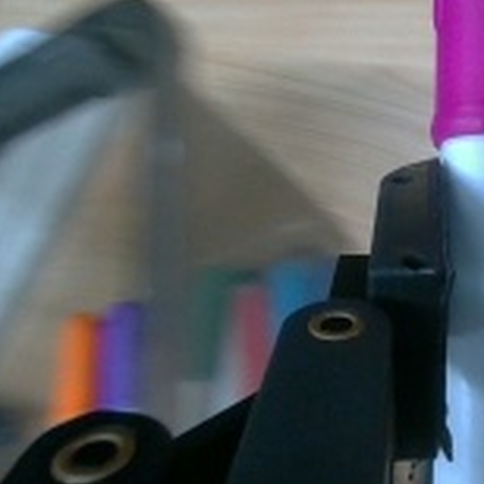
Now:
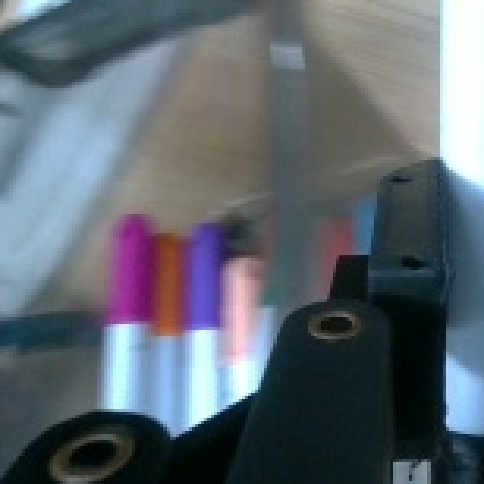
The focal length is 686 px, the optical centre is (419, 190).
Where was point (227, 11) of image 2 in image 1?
[123, 83]
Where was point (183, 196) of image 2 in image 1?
[105, 279]
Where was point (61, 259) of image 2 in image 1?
out of view
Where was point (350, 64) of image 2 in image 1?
[267, 137]
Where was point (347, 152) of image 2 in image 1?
[265, 222]
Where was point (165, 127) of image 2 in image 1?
[88, 212]
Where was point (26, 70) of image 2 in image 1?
out of view
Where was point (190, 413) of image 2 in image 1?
out of view
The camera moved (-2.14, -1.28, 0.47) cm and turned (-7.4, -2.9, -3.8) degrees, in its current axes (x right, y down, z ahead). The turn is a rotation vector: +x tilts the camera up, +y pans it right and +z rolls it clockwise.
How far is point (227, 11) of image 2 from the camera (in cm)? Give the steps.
Match in image 1: (123, 83)
Lens distortion: small
With the camera's turn undone = (123, 83) rotated by (7.4, 2.9, 3.8) degrees = (166, -26)
Disparity in x = 166 - 227 = -61 px
Pixels from centre = 166 - 419 = -253 px
Depth = (focal length · move right - pixels from centre · move ahead) / disparity = (686 · (-2.14) - (-253) · 0.47) / (-61) = (-1468.04 - (-118.91)) / (-61) = -1349.13 / (-61) = 22.1 cm
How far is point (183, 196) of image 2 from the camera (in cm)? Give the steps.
Match in image 1: (105, 279)
Lens distortion: small
With the camera's turn undone = (105, 279) rotated by (7.4, 2.9, 3.8) degrees = (146, 170)
Disparity in x = 146 - 183 = -37 px
Pixels from centre = 146 - 419 = -273 px
Depth = (focal length · move right - pixels from centre · move ahead) / disparity = (686 · (-2.14) - (-273) · 0.47) / (-37) = (-1468.04 - (-128.31)) / (-37) = -1339.73 / (-37) = 36.2 cm
